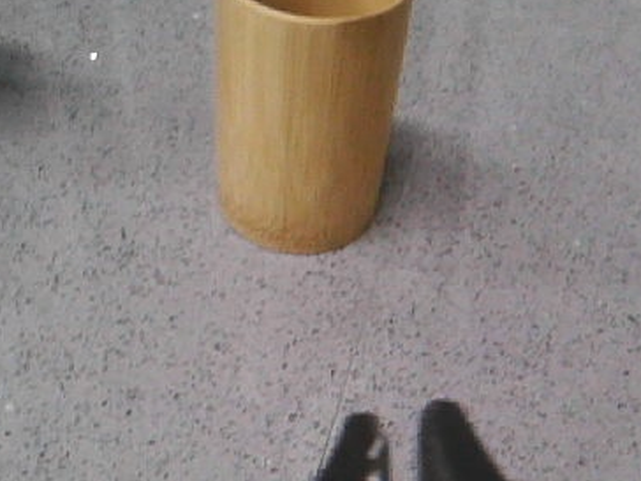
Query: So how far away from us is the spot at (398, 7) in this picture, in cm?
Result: Close to 33.4 cm.
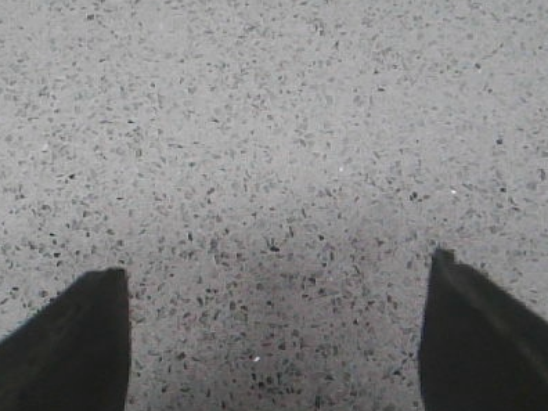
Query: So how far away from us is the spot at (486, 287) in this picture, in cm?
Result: Close to 10.5 cm.
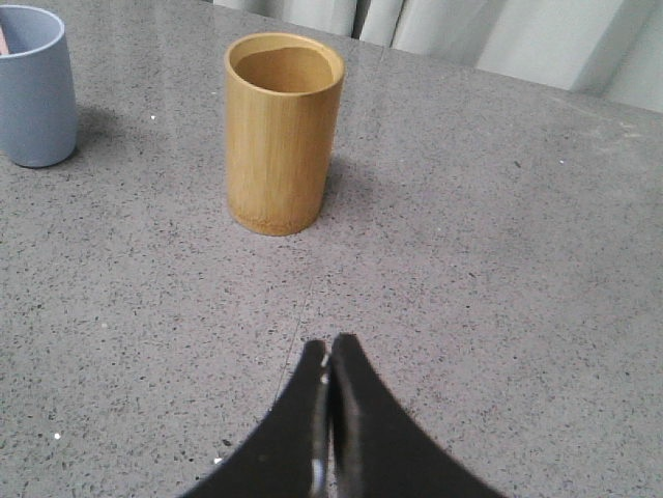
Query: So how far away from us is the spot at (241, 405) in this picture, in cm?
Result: Close to 30.7 cm.
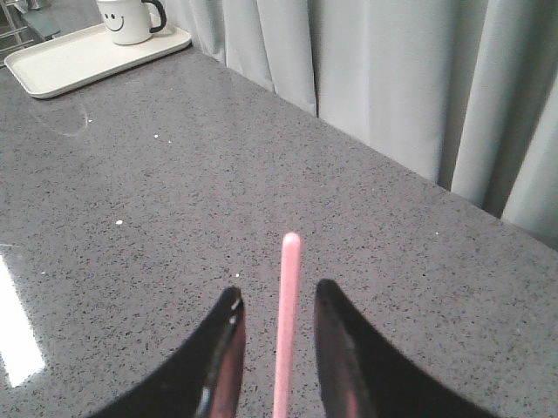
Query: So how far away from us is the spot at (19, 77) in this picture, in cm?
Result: Close to 75.0 cm.
